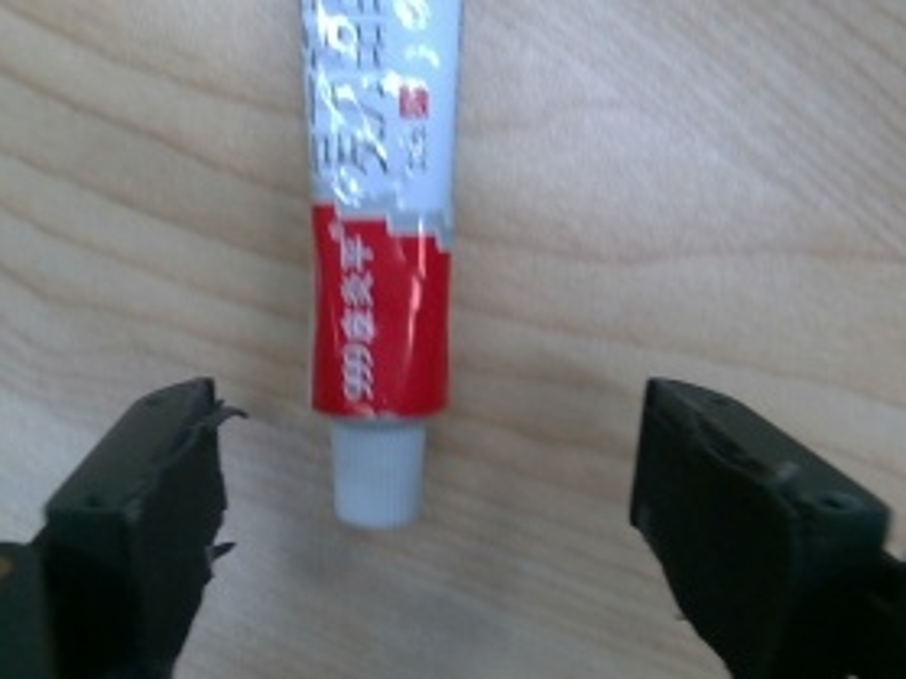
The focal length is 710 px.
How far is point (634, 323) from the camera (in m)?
0.119
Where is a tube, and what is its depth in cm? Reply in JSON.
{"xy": [381, 43], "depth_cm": 9.1}
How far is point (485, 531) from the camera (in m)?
0.129
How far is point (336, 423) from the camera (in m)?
0.105
